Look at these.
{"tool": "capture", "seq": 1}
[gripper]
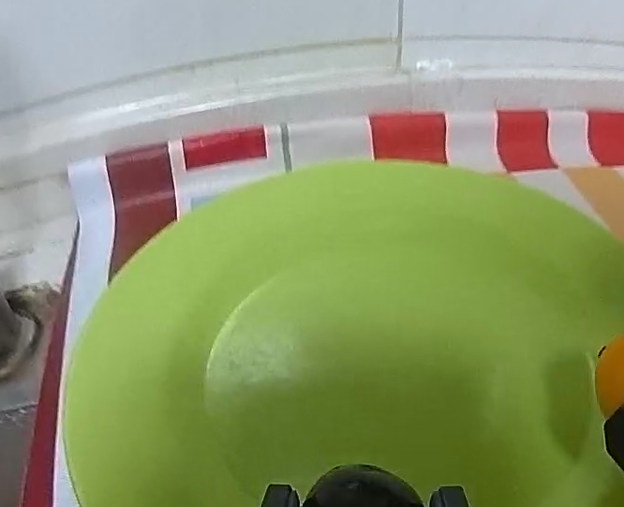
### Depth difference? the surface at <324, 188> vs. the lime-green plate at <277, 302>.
38 millimeters.

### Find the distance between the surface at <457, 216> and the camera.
240 millimeters.

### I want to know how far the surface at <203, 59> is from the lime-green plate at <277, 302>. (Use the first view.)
141 millimeters.

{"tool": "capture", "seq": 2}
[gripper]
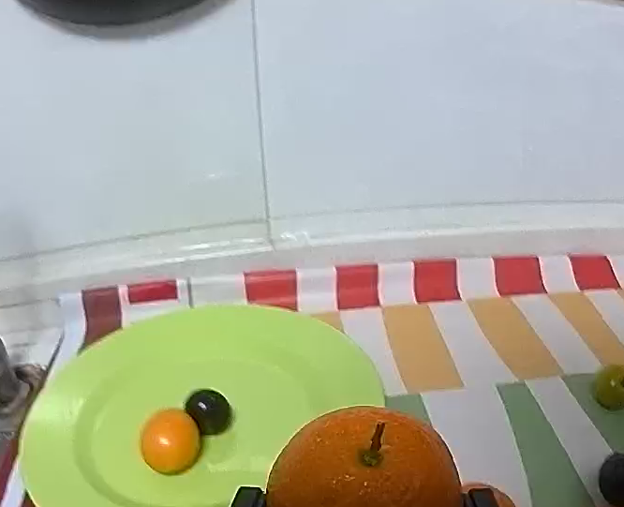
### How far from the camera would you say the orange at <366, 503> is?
90 millimeters.

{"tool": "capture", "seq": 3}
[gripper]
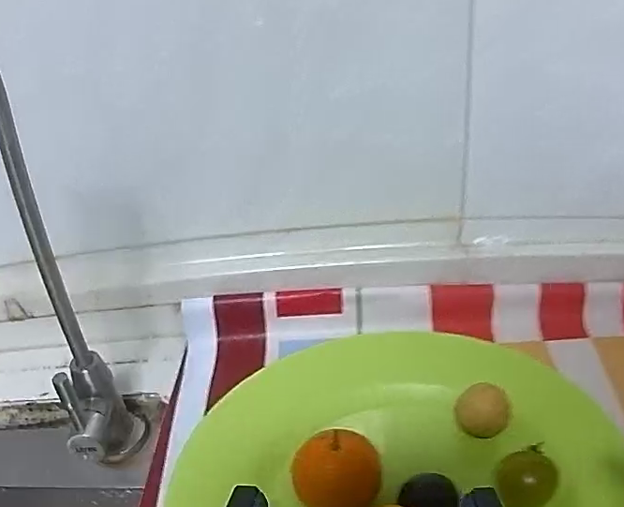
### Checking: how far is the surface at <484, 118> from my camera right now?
320 millimeters.

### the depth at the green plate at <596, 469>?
232 millimeters.

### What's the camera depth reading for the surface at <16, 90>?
305 millimeters.

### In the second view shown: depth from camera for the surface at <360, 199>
463 millimeters.

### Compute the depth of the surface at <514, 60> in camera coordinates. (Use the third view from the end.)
309 millimeters.

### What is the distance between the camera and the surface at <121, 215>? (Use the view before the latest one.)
446 millimeters.

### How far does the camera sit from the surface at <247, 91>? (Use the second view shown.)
417 millimeters.

